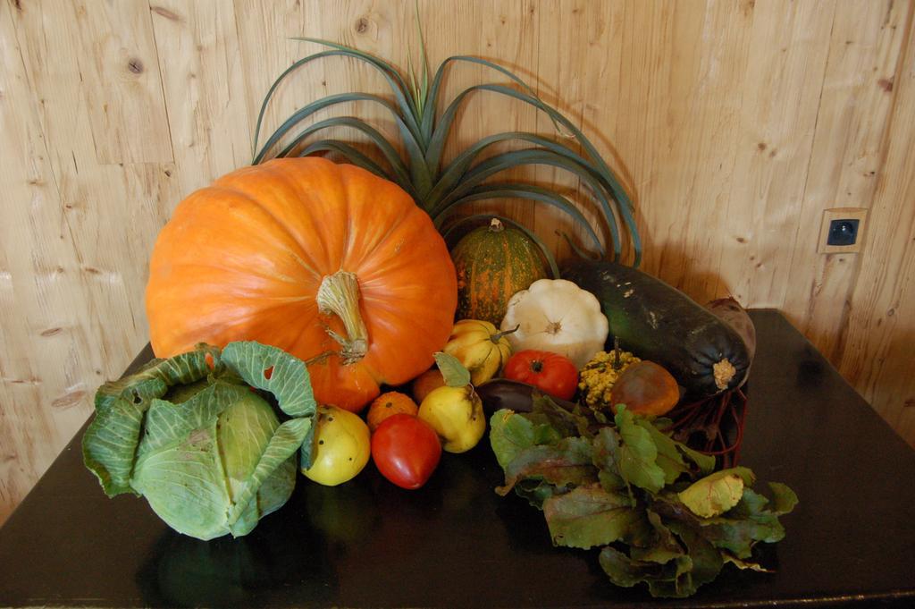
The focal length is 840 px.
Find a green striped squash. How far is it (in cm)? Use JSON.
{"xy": [493, 270], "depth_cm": 127.8}
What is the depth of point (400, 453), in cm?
99.9
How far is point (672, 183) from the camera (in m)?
1.35
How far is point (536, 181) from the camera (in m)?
1.36
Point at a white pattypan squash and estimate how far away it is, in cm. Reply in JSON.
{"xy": [557, 320], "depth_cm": 124.5}
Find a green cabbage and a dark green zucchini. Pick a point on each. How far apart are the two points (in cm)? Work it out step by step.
Green cabbage: pixel (205, 435), depth ≈ 88.3 cm
Dark green zucchini: pixel (664, 326), depth ≈ 118.3 cm
Offset in the image plane ≈ 56.7 cm
Depth offset = 118.3 − 88.3 = 30.0 cm
Straight-line distance = √(offset in the image plane² + depth offset²) = √(56.7² + 30.0²) = 64.1 cm
